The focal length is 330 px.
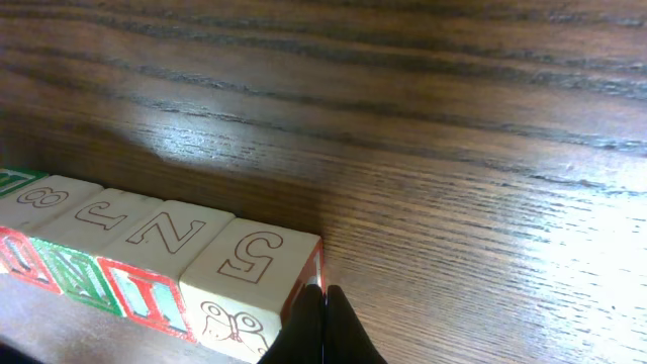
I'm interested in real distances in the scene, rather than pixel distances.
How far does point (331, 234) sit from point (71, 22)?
10.0cm

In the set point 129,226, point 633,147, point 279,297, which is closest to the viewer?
point 633,147

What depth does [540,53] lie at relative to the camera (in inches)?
2.32

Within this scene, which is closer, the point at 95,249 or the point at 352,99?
the point at 352,99

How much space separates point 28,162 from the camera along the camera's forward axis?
145 millimetres

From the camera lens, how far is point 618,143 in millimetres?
61

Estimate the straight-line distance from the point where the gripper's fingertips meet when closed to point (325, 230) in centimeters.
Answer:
2.1

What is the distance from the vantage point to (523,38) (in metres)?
0.059

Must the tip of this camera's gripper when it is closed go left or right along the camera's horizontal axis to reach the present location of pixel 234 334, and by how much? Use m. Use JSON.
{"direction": "left", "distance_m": 0.024}

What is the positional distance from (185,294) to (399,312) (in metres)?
0.066

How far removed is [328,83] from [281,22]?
0.67 inches

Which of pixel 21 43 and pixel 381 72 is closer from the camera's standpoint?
pixel 381 72

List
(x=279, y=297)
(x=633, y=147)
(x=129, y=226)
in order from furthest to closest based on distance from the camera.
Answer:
(x=129, y=226) → (x=279, y=297) → (x=633, y=147)

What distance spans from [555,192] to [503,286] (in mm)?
30

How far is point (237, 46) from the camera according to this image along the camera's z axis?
8.0 centimetres

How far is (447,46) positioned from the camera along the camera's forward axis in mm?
64

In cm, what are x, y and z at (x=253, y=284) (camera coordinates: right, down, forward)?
(-1.8, 2.7, 8.7)

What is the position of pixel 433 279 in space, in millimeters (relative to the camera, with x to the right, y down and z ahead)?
(32, 28, 93)

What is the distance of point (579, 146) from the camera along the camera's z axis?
0.064 metres

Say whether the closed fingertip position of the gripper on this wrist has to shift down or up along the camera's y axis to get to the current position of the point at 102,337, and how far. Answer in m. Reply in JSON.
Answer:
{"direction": "down", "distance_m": 0.075}

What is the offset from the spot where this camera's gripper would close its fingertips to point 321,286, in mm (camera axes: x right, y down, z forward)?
(1, 0, 13)

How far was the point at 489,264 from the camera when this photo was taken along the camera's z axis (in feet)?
0.277

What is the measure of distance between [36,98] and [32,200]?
38 millimetres

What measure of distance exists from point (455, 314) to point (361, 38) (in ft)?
0.267

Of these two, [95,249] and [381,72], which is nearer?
[381,72]

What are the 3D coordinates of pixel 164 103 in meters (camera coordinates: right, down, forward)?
(-0.047, -0.023, 0.098)

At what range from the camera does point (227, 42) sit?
8.1cm
